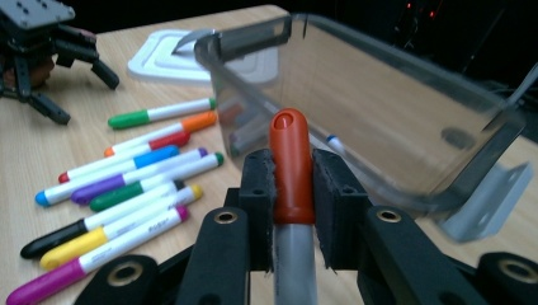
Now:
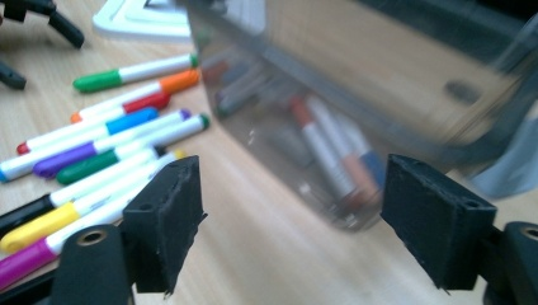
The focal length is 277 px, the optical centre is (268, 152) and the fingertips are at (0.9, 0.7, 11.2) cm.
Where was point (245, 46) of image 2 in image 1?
[251, 96]
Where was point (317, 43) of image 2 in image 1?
[323, 88]
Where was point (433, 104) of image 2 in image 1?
[427, 150]
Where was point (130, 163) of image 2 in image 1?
[152, 194]
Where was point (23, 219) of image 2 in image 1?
[60, 240]
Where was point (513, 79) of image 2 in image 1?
[489, 133]
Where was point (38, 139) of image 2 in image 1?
[77, 170]
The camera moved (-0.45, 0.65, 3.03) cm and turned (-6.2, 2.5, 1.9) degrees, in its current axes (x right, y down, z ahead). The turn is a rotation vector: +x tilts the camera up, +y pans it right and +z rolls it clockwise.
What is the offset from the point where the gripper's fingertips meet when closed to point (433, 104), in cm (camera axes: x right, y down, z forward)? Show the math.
Match in image 1: (427, 150)
Lens distortion: small
Without the rotation = (427, 150) rotated by (6.2, -2.5, -1.9) degrees = (412, 115)
Disparity in x = 412 − 433 = -21 px
Pixels from centre = 412 − 268 = 144 px
Depth = (focal length × move right − pixels from centre × move ahead) ÷ disparity = (277 × (-0.45) − 144 × 3.03) ÷ (-21) = (-124.65 − 436.32) ÷ (-21) = -560.97 ÷ (-21) = 26.7 cm
Right of the camera = (x − centre x) × depth ÷ focal length = (433 − 268) × 26.7 ÷ 277 = 15.9 cm
Down from the camera = (y − centre y) × depth ÷ focal length = (104 − 152) × 26.7 ÷ 277 = -4.6 cm
Offset = (right, down, depth) − fingertips = (15.9, -4.6, 26.7) − (0.9, 0.7, 11.2) = (15.0, -5.3, 15.5) cm
Between the fingers? no
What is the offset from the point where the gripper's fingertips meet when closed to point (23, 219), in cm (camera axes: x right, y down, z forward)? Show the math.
Match in image 1: (60, 240)
Lens distortion: small
Without the rotation = (60, 240) rotated by (6.2, -2.5, -1.9) degrees = (50, 217)
Disparity in x = 50 − 23 = 27 px
Pixels from centre = 50 − 268 = -218 px
Depth = (focal length × move right − pixels from centre × move ahead) ÷ disparity = (277 × (-0.45) − (-218) × 3.03) ÷ 27 = (-124.65 − (-660.54)) ÷ 27 = 535.89 ÷ 27 = 19.8 cm
Right of the camera ≈ -17.7 cm
Down from the camera ≈ 4.8 cm
Offset = (right, down, depth) − fingertips = (-17.7, 4.8, 19.8) − (0.9, 0.7, 11.2) = (-18.6, 4.1, 8.6) cm
Between the fingers? no
